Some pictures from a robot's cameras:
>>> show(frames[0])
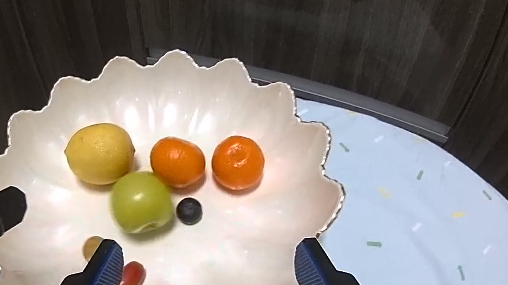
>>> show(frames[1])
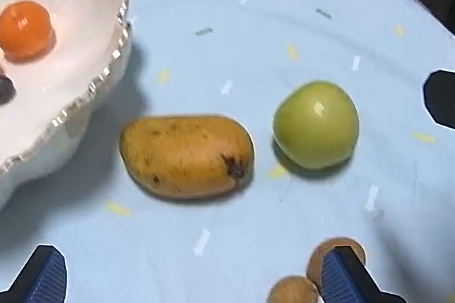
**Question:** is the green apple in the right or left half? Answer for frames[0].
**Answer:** Left.

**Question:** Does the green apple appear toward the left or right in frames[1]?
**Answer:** Right.

